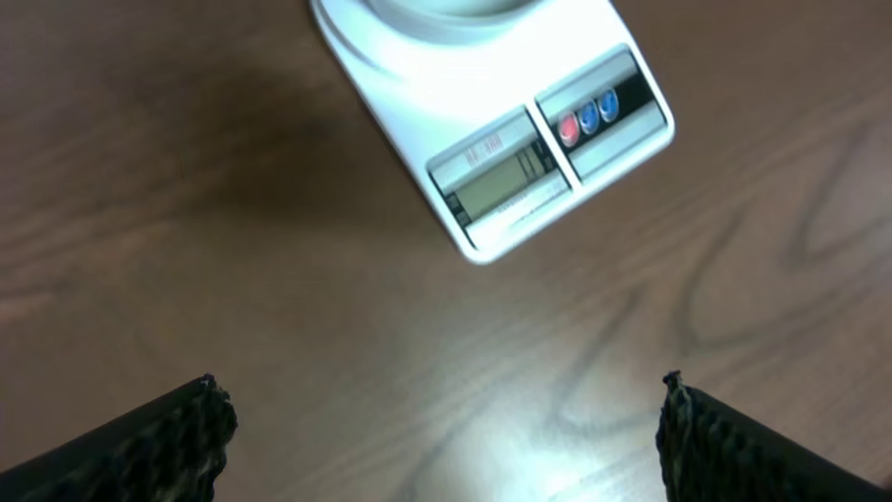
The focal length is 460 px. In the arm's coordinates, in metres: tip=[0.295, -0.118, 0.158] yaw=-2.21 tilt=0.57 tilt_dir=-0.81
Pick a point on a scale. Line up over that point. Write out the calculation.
Scale: pixel (512, 95)
Going straight down, the gripper lands at: (415, 339)
Error right in the picture ≈ 0.050 m
Error up in the picture ≈ 0.136 m
Picture right, in the arm's axes = (cos(yaw), sin(yaw)) = (cos(-2.21), sin(-2.21)) = (-0.597, -0.803)
Picture up, in the arm's axes = (-sin(yaw), cos(yaw)) = (0.803, -0.597)
Move = error right · picture right + error up · picture up = 0.050 · (-0.597, -0.803) + 0.136 · (0.803, -0.597) = (0.079, -0.121) m
New position = tip + move = (0.295, -0.118) + (0.079, -0.121) = (0.374, -0.239) m
Distance to move = √(0.079² + (-0.121)²) = 0.145 m
Lined up before the move (within 0.02 m)? 0.145 ≥ 0.02, so no
